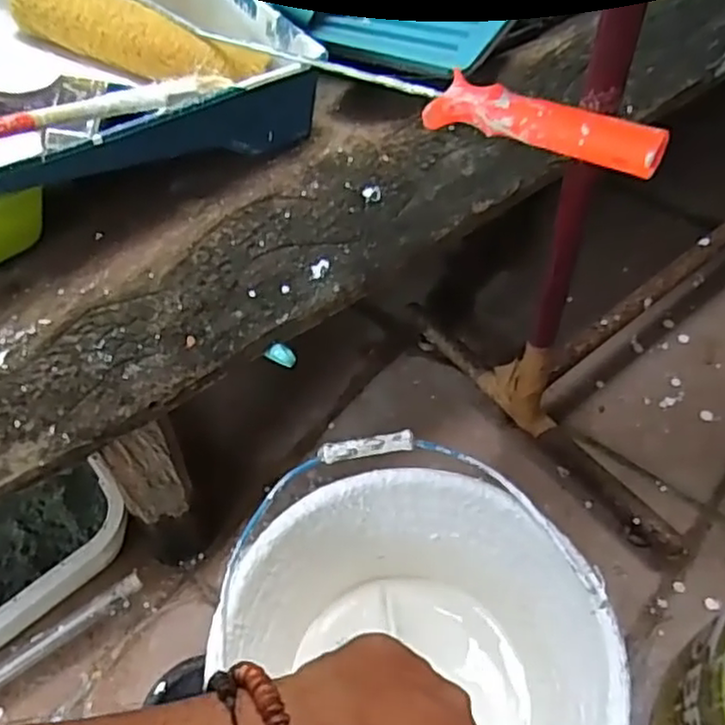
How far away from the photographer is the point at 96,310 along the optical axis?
533 mm

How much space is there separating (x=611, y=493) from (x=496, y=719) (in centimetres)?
25.3

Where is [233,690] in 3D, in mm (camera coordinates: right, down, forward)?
(-48, 121, 253)

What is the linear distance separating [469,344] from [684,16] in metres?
0.411

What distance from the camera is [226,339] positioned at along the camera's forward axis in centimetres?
56.1

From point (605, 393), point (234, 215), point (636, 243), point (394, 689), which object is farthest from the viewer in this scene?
point (636, 243)

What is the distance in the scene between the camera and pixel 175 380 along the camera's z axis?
0.550m

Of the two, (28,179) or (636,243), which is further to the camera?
(636,243)

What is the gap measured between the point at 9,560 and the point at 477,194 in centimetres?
62.5

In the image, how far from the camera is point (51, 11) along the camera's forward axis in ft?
1.910

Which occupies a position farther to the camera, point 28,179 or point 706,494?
point 706,494

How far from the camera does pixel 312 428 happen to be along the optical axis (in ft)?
2.709

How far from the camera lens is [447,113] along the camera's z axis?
0.490 meters

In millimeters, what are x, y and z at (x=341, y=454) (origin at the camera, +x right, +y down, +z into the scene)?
(-18, 75, 565)

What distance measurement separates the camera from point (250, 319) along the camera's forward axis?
22.28 inches

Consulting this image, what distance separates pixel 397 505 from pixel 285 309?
0.194 m

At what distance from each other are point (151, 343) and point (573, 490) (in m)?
0.492

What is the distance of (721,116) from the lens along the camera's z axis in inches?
37.52

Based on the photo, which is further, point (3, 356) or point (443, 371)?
point (443, 371)

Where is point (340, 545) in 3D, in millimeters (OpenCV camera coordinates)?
(-20, 164, 617)

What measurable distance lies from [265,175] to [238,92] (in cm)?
7.7

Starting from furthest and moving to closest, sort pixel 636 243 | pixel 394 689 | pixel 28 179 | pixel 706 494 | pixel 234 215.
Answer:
1. pixel 636 243
2. pixel 706 494
3. pixel 234 215
4. pixel 28 179
5. pixel 394 689

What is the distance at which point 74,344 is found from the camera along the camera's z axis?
525mm
